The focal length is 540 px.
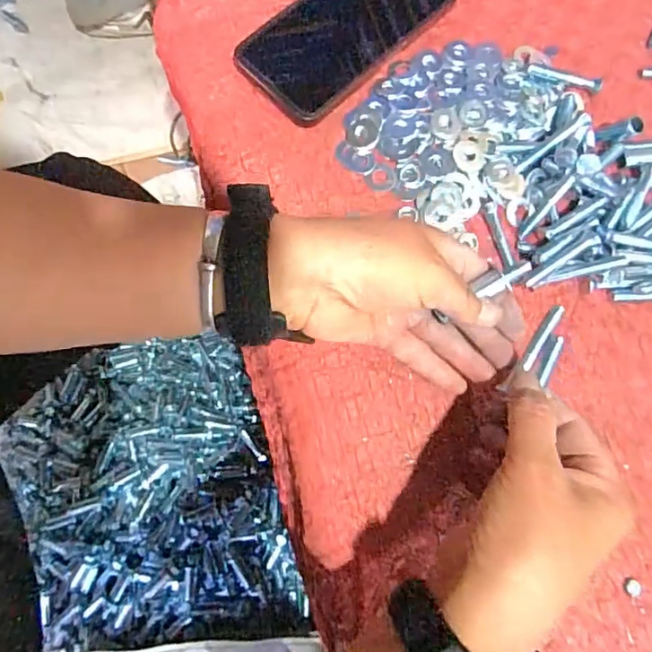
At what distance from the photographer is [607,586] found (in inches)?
13.43

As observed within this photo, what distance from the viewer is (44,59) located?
33.13 inches

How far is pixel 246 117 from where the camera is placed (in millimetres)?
365

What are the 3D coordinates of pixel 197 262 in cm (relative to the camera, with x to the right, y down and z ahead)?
(-5.9, -3.0, 24.8)

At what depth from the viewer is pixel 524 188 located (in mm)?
368

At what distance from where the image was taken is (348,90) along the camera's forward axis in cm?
36.9

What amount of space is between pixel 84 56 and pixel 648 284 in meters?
0.89

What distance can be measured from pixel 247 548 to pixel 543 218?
50.9 centimetres

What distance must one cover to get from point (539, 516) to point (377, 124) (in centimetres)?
25.6

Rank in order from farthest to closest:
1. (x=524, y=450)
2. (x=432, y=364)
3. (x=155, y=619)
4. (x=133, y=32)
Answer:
(x=133, y=32)
(x=155, y=619)
(x=432, y=364)
(x=524, y=450)

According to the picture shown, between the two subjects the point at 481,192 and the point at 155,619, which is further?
the point at 155,619

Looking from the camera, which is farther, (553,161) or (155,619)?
(155,619)

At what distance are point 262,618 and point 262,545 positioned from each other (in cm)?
8.6

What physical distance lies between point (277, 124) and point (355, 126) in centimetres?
5.5

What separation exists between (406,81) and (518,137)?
3.52 inches

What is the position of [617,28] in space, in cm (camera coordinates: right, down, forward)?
(23.2, -23.7, 41.0)

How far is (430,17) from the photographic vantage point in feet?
1.27

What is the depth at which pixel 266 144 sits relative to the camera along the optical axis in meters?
0.36

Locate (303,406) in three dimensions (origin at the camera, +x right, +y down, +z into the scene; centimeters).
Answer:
(-1.4, 4.7, 34.3)

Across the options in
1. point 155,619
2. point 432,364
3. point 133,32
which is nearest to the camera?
point 432,364

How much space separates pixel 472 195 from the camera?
36.5cm

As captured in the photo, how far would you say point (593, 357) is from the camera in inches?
14.24
